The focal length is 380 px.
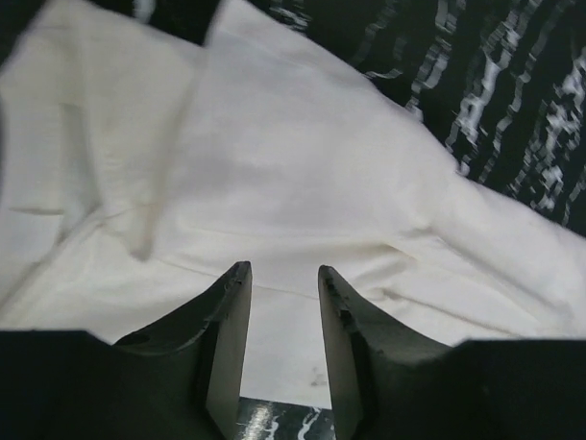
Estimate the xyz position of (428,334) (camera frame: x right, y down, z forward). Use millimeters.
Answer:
(131, 111, 359)

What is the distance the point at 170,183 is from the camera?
220 mm

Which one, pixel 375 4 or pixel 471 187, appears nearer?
pixel 375 4

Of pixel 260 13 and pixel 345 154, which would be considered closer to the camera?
pixel 260 13

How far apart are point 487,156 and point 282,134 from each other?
198mm

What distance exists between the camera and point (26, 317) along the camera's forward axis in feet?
0.74

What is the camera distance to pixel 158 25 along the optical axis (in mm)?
208

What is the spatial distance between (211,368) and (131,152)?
17.1 cm

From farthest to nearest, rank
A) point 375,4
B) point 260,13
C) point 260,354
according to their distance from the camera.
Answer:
point 260,354 → point 375,4 → point 260,13

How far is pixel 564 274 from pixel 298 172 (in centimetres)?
34.6

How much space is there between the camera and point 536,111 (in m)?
0.33

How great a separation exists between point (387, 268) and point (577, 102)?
0.795 ft

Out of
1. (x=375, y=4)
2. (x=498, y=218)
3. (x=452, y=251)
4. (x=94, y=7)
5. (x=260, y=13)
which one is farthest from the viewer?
(x=498, y=218)

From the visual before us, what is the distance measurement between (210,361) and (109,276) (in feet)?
0.61

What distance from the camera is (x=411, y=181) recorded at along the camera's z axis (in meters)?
0.28

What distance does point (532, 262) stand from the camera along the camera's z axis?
38.0 cm

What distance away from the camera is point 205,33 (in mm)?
218

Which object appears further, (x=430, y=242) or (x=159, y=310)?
(x=430, y=242)

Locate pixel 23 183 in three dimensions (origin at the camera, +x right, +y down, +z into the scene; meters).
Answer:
(-0.151, -0.020, 0.207)

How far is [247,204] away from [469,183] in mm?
196

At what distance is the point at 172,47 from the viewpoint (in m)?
0.21

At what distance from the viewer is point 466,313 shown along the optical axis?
370 millimetres

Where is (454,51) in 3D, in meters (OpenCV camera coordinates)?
(0.122, -0.127, 0.282)
